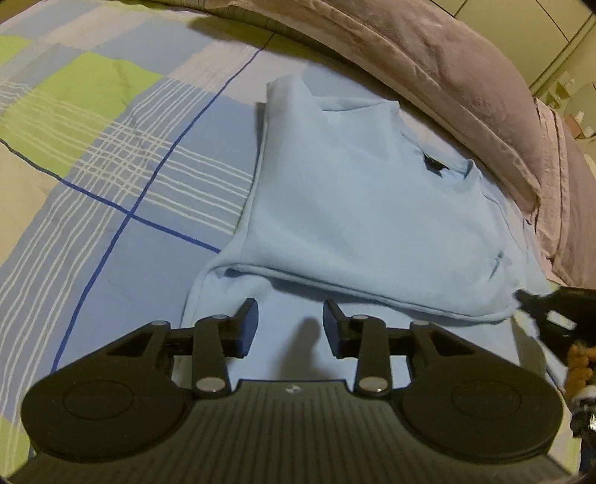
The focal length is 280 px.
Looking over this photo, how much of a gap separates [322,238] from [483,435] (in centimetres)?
17.3

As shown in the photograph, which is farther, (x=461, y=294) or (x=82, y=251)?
(x=461, y=294)

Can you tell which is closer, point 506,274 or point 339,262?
point 339,262

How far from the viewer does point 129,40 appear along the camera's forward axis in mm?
248

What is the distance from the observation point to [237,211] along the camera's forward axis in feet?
0.67

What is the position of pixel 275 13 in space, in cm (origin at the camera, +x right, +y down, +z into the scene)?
(-3.0, -31.6, 29.3)

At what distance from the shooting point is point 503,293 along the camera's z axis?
0.920 ft

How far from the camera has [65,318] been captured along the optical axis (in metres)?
0.12

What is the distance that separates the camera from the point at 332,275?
0.604 ft

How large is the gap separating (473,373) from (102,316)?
0.594 feet

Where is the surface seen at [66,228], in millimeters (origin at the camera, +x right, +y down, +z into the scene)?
(-159, -7, 141)

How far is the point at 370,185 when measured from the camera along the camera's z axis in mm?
271

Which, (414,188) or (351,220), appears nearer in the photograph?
(351,220)

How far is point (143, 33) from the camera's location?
0.869ft

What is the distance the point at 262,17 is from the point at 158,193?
333 mm

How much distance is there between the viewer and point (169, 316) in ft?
0.49

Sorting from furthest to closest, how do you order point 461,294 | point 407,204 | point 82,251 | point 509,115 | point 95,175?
point 509,115, point 407,204, point 461,294, point 95,175, point 82,251

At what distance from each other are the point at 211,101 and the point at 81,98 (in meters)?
0.14

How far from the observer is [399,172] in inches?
12.14

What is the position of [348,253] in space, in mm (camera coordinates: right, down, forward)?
(39, 11, 208)

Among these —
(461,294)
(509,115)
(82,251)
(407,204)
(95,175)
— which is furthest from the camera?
(509,115)

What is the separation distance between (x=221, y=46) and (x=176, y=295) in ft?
1.10

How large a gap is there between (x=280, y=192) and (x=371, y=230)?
0.291 feet
